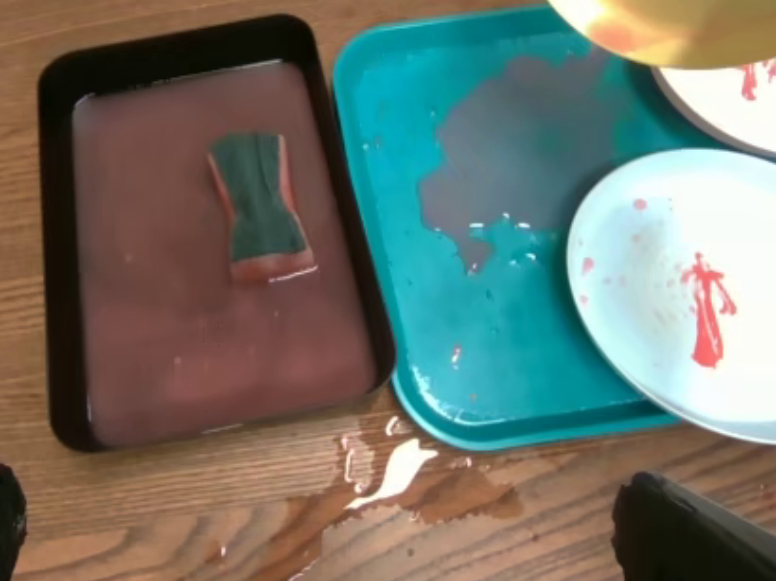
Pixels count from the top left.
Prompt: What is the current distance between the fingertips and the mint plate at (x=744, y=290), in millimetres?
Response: 368 mm.

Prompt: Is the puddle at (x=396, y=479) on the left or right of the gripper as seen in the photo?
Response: Right.

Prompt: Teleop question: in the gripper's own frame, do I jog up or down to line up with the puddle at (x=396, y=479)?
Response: Down.

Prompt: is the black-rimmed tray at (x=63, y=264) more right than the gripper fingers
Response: No.

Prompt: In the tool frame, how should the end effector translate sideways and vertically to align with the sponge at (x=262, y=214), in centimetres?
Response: Left by 3 cm; down by 6 cm.

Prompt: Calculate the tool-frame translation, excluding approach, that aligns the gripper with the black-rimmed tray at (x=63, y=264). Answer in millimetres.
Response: Left by 158 mm; down by 84 mm.

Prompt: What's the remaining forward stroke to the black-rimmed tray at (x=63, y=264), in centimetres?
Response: 27 cm.

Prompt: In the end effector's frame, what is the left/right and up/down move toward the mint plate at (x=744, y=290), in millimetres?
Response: Right by 252 mm; down by 91 mm.

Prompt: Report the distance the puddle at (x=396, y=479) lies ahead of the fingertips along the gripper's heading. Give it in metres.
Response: 0.19 m.

